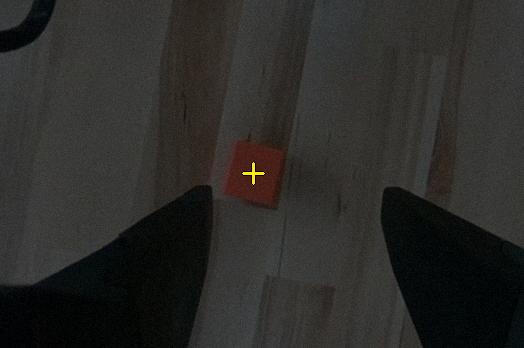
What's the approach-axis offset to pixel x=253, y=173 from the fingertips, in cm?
10.9 centimetres.

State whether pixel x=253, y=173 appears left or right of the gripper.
Left.

